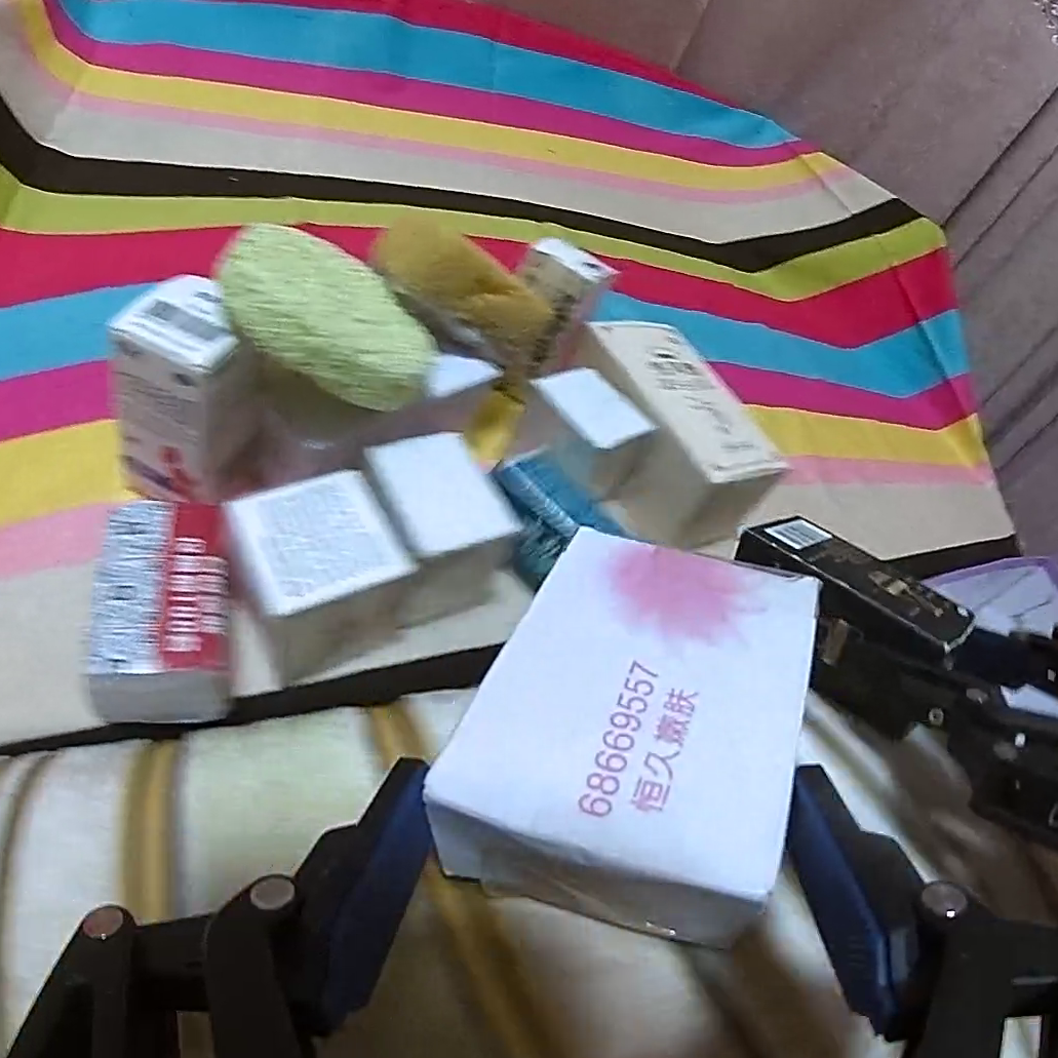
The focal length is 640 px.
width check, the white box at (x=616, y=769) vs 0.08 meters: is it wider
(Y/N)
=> N
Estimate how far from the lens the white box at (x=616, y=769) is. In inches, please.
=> approximately 4.4 inches
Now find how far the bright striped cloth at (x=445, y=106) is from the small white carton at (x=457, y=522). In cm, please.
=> approximately 50.6 centimeters
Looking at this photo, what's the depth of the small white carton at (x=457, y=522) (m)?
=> approximately 0.178 meters
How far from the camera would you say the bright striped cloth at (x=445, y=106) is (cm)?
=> approximately 42.5 centimeters
